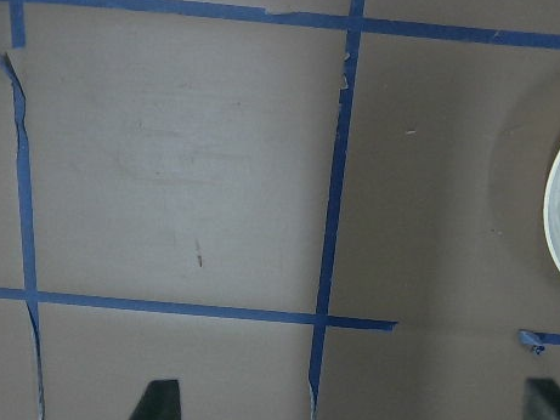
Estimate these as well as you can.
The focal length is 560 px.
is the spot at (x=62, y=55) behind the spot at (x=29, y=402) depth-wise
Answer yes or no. No
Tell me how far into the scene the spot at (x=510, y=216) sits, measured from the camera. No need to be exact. Approximately 43 cm
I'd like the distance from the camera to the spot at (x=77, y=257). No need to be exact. Approximately 46 cm
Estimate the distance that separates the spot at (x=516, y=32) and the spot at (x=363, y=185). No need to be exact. Approximately 15 cm
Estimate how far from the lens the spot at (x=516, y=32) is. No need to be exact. Approximately 39 cm
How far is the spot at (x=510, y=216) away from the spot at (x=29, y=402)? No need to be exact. Approximately 44 cm
